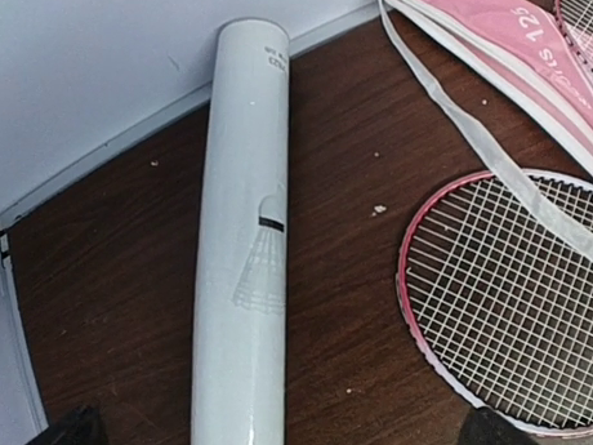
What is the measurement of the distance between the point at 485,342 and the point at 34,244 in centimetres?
43.4

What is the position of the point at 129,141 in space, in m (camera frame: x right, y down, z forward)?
(-0.171, -0.083, 0.418)

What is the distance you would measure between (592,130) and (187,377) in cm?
39.8

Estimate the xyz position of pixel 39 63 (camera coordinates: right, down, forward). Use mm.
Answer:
(-220, -135, 310)

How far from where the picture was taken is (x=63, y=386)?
0.346m

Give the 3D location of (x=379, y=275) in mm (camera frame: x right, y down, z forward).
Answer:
(63, 40, 325)

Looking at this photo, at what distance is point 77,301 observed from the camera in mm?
370

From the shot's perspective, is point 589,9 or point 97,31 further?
point 589,9

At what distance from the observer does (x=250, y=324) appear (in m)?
0.280

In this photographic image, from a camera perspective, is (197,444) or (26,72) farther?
(26,72)

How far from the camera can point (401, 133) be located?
35.6 centimetres

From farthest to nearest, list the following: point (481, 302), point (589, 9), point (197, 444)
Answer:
point (589, 9) > point (481, 302) > point (197, 444)

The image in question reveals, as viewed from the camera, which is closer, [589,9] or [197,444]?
[197,444]

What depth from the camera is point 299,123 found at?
0.378m

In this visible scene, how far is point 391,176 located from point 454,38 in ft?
0.488

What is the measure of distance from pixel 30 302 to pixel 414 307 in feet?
1.197

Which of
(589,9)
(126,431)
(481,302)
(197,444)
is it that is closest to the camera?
(197,444)

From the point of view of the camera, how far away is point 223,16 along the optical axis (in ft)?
1.186

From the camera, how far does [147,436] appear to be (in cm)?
31.9

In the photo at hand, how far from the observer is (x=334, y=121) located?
37.2cm

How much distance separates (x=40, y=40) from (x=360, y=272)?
0.321 m

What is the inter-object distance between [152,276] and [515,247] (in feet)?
0.980

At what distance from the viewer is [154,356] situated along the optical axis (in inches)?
13.36
